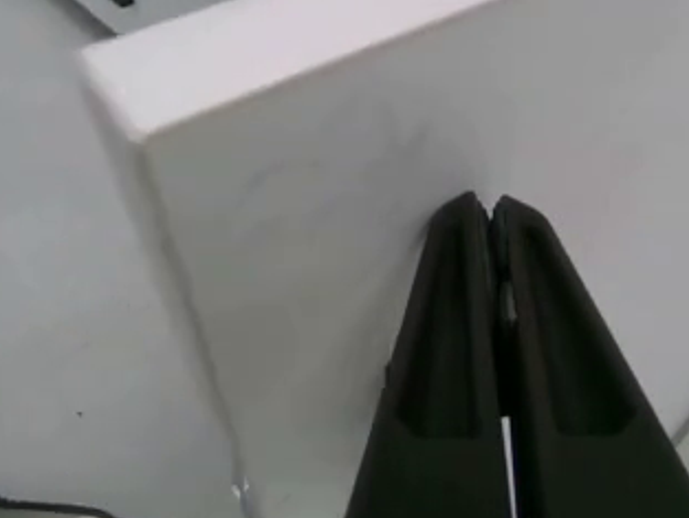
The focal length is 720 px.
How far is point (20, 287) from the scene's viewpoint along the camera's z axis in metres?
0.976

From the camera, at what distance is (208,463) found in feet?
2.743

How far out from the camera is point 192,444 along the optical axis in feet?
2.785

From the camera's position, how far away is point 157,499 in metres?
0.808

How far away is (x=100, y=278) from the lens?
1.002m

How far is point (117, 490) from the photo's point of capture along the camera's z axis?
2.691 ft

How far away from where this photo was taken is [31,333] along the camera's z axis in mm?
944

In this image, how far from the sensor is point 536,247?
0.106 m

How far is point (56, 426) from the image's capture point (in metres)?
0.872
